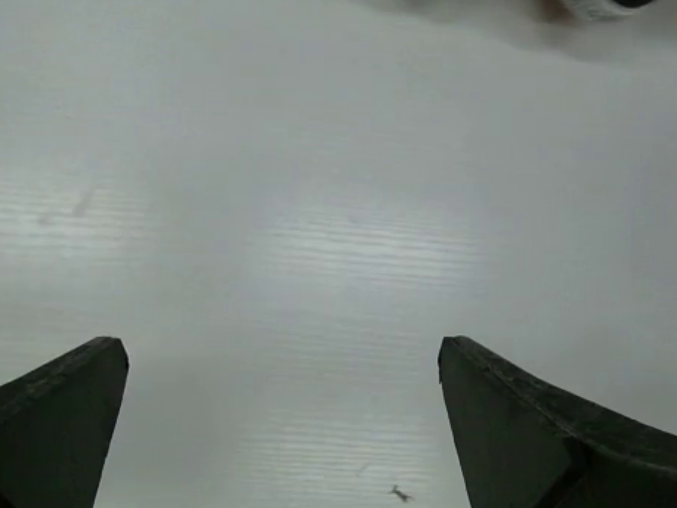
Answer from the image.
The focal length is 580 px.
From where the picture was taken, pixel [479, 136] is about 361 millimeters away.
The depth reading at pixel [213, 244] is 304 millimeters.
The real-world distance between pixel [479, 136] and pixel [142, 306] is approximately 222 millimeters.
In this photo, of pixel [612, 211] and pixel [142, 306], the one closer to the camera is pixel [142, 306].
